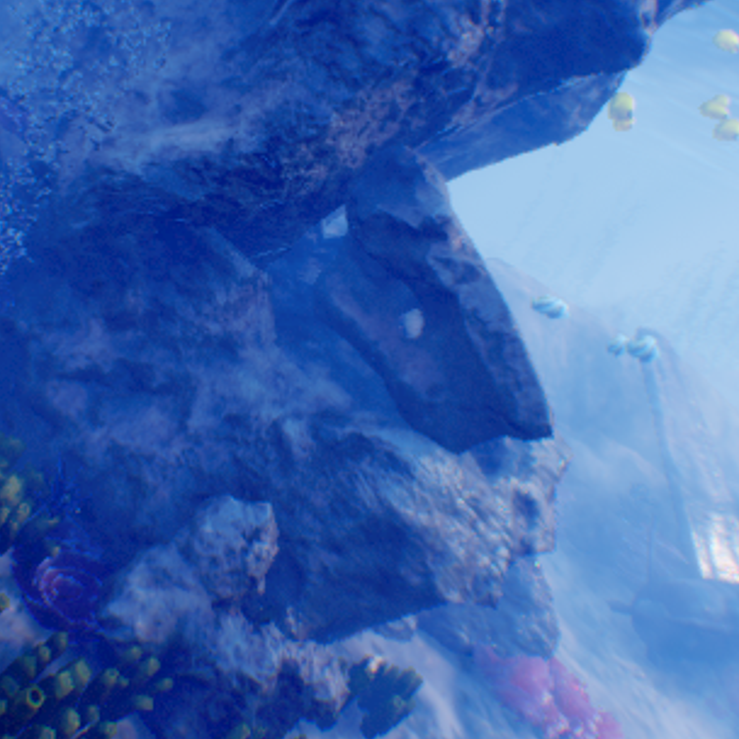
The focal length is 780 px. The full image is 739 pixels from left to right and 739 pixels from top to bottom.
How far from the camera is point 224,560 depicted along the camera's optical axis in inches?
288

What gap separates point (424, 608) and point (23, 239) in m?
7.06

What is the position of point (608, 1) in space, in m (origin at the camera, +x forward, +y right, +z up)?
(7.94, 2.48, 3.85)

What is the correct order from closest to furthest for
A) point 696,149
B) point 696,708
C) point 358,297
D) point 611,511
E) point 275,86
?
1. point 275,86
2. point 358,297
3. point 696,708
4. point 611,511
5. point 696,149

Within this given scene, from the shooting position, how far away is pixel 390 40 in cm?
713

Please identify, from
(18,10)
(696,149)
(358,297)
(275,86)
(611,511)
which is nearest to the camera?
(275,86)

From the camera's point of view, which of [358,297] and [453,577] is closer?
[453,577]

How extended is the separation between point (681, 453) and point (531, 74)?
1289cm

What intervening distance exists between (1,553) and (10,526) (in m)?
0.27

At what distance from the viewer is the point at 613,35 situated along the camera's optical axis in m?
8.09

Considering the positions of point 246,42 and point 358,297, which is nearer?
point 246,42

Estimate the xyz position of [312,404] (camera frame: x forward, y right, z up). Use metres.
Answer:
(8.50, -0.65, -0.33)

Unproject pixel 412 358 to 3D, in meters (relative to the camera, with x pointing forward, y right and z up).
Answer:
(8.71, 0.42, 0.18)

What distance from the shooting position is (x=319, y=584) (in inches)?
325

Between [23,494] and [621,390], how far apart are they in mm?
18037

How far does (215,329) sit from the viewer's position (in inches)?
338

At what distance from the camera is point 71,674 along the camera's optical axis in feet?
19.6

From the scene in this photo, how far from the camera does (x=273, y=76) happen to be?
7493 mm

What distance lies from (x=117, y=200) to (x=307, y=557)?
13.3 ft

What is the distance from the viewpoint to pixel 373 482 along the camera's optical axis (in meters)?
8.09

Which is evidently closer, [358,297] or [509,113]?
[358,297]

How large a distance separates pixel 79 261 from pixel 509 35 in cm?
521

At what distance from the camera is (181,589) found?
281 inches
